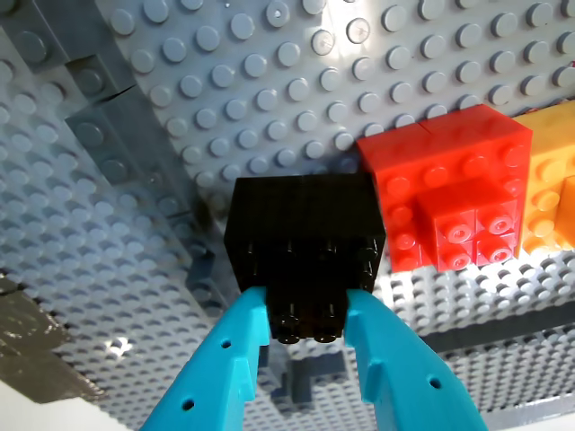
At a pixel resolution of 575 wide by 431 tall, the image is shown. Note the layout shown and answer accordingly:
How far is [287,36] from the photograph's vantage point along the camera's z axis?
6.3 cm

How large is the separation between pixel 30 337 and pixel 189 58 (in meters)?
0.120

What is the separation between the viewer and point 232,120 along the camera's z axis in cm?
7.3

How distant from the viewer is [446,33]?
64mm

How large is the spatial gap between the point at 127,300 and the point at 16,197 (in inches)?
1.76

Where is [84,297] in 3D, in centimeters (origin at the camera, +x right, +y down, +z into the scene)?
(-6.8, 2.8, 10.5)

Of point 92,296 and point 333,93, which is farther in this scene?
point 92,296

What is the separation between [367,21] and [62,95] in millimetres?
66

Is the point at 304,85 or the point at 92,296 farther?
the point at 92,296

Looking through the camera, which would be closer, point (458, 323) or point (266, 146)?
point (266, 146)

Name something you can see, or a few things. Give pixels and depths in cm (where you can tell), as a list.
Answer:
- large grey studded plastic baseplate (270, 81): 6.8 cm
- black square plastic brick (305, 235)
- red studded plastic brick (454, 192)

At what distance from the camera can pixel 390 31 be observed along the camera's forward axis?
2.49 inches

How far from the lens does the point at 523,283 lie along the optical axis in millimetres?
109

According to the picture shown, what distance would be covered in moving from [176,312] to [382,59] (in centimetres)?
10.0

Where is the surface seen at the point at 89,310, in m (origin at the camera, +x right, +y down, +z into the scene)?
(-0.069, 0.034, 0.110)

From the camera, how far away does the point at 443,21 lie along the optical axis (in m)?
0.063

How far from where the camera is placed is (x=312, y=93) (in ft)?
0.229

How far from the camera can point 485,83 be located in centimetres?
7.0
